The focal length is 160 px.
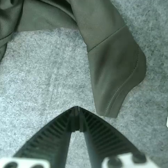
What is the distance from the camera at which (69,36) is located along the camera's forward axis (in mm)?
192

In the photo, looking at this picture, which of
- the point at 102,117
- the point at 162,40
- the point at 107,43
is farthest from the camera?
the point at 102,117

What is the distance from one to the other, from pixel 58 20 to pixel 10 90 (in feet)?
0.361

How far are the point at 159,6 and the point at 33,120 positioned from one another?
0.214 meters

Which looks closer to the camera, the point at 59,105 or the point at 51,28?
the point at 51,28

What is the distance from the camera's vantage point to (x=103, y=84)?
190 mm

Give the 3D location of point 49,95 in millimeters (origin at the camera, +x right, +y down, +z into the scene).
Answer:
(-46, 15, 211)

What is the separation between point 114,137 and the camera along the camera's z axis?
0.313 feet

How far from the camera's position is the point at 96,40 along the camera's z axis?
0.551 feet

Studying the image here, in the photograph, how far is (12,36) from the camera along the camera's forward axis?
19.4 centimetres

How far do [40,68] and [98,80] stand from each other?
7.5 centimetres

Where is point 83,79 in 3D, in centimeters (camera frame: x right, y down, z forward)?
(-0.1, -0.6, 20.5)

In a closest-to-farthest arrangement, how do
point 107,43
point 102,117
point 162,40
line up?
point 107,43, point 162,40, point 102,117

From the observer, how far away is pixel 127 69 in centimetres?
17.7

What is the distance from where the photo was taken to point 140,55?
18.0 cm

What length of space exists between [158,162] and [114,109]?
113 millimetres

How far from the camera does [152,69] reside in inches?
7.87

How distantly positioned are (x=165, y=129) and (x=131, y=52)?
12.6 centimetres

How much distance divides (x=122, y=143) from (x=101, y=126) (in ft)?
0.067

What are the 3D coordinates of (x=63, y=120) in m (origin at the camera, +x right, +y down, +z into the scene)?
(-0.015, 0.026, 0.113)

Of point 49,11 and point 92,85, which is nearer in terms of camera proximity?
point 49,11

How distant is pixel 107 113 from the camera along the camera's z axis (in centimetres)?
20.8

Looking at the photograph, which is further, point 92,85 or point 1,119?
point 1,119
